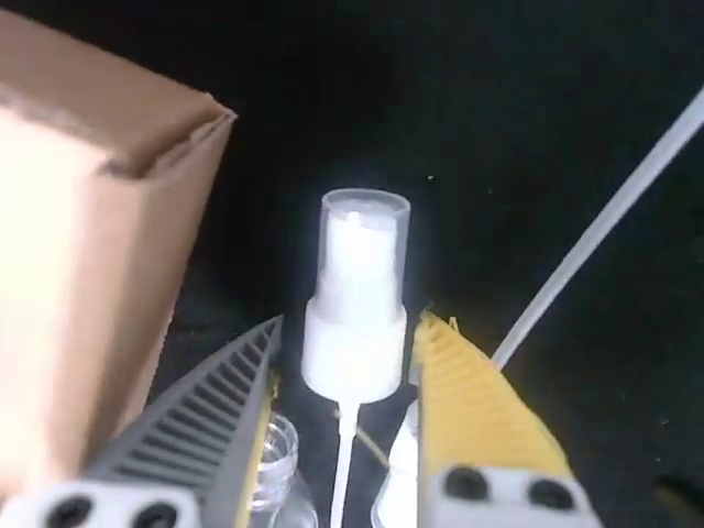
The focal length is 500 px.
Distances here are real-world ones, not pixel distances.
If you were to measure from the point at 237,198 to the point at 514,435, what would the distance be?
0.075 metres

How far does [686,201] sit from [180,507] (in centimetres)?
11.7

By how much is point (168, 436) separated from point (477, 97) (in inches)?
3.45

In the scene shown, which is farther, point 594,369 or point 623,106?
point 594,369

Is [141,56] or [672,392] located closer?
[141,56]

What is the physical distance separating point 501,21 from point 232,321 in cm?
9.2

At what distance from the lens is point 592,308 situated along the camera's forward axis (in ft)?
0.401

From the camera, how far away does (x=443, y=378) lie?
3.98 inches

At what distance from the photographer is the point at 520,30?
97mm

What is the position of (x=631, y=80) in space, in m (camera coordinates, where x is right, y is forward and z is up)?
(0.059, 0.100, 0.035)

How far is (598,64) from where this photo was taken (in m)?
0.099

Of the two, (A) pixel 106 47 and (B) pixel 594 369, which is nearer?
(A) pixel 106 47

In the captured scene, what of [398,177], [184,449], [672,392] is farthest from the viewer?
[672,392]

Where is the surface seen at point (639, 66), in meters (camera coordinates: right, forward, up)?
(0.060, 0.099, 0.038)

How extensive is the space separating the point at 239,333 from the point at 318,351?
0.031 metres

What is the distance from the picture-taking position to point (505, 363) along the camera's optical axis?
0.426 feet

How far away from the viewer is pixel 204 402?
97mm

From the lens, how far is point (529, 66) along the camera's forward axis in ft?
0.327

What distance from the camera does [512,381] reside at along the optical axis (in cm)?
13.2

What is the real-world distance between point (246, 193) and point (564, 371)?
0.092m

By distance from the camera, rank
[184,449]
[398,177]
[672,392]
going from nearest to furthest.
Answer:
[184,449]
[398,177]
[672,392]

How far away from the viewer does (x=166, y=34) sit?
100mm

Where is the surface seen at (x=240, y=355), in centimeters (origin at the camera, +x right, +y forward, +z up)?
(-2.1, 10.9, -2.1)
